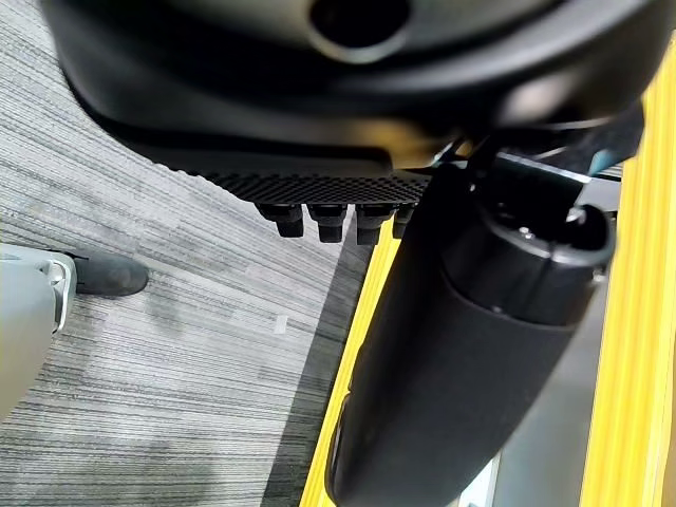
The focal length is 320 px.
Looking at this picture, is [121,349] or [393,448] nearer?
[393,448]

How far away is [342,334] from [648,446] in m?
0.558

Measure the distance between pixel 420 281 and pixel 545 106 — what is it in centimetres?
3.4

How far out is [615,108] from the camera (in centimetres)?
4.8

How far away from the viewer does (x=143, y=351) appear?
0.518 metres

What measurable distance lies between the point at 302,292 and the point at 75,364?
1.265 ft

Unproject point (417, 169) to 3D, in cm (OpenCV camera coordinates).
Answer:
(1.5, -2.3, 7.5)

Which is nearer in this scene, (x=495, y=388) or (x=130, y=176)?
(x=495, y=388)

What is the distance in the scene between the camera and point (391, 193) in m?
0.097

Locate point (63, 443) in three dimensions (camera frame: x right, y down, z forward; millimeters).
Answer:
(-423, 257, 454)

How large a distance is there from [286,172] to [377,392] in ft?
0.172

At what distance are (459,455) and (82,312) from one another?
0.591 m

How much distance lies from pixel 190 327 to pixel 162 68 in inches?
23.43

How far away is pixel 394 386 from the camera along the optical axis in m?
0.067

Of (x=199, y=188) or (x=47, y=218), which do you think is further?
(x=199, y=188)

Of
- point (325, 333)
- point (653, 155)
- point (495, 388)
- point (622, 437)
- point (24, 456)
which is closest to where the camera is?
point (495, 388)

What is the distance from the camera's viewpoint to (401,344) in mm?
65

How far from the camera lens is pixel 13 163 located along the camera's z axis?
0.439 metres

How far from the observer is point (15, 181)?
0.441m

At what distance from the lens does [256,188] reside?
9.5 centimetres

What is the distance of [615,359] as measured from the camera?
32.6 centimetres

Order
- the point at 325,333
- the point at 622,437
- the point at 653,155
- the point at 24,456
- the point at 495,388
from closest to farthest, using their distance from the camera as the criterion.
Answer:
the point at 495,388, the point at 622,437, the point at 653,155, the point at 24,456, the point at 325,333

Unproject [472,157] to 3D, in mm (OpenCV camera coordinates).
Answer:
(22, -20, 59)
